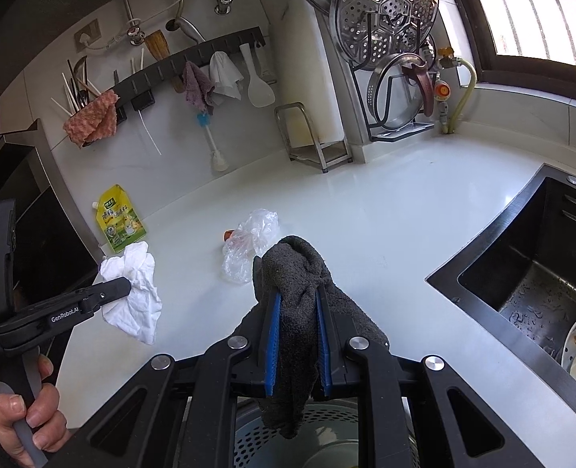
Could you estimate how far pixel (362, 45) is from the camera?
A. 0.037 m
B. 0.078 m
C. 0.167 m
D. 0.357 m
D.
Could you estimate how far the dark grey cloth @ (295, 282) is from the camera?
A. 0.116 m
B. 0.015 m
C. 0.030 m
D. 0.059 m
A.
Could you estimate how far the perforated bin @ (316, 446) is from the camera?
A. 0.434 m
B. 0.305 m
B.
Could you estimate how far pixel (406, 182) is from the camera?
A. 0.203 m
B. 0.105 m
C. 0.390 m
C.
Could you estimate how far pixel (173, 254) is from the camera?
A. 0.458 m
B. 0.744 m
A.
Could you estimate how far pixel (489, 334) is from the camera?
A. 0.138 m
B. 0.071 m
A.
